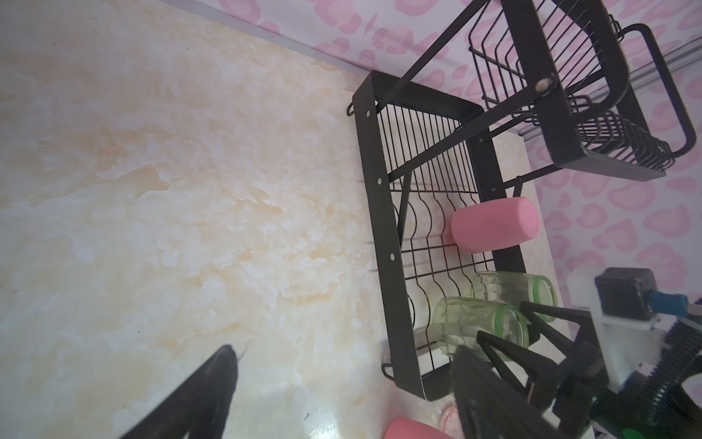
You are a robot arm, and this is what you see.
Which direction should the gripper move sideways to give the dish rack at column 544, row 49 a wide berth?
left

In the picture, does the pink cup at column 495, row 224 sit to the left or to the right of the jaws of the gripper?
right

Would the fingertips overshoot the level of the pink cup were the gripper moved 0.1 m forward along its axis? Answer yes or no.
No

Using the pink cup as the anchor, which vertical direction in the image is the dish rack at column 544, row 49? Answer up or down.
up

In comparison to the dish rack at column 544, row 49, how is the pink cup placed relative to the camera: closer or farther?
farther

